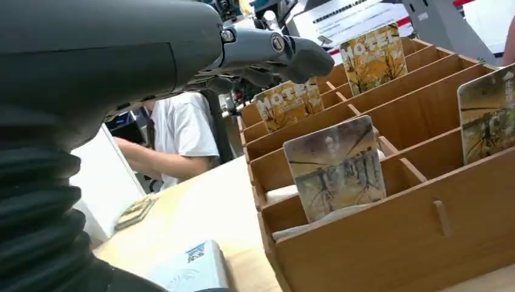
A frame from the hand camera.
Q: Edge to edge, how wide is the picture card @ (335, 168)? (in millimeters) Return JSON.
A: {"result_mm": 50}
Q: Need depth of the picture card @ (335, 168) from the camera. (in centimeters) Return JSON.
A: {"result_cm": 15.0}
